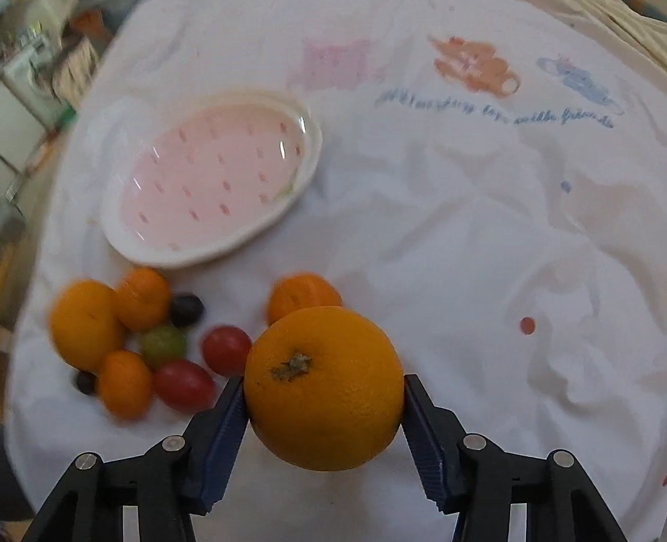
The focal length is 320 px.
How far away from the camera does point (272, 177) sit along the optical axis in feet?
0.813

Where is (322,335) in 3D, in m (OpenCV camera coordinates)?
(-0.003, 0.021, 0.104)

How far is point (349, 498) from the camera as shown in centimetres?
12.5

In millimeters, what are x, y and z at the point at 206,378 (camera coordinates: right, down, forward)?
(-74, 61, 166)

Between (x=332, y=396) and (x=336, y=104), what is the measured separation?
10.69 inches

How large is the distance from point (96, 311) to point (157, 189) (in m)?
0.137

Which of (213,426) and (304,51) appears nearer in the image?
(213,426)

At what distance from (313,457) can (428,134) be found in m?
0.244

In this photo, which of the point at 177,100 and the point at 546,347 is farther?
the point at 177,100

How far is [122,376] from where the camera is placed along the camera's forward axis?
0.154 metres

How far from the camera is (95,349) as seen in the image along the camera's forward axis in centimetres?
16.1

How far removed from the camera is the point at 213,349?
16.7cm

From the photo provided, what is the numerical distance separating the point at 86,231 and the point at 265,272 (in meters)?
0.190

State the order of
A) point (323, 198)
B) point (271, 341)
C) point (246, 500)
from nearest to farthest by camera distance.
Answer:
1. point (271, 341)
2. point (246, 500)
3. point (323, 198)

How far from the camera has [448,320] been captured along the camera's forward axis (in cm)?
16.9

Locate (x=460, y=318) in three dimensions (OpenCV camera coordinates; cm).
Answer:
(7.2, 2.6, 16.9)

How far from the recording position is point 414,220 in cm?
20.4

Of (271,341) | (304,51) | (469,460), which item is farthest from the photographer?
(304,51)

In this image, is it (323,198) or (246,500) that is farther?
(323,198)

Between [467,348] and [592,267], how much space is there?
4.96 inches

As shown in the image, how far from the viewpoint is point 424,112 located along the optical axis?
0.251 meters

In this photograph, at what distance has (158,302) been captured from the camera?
0.603ft

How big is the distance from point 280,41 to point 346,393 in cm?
44.9
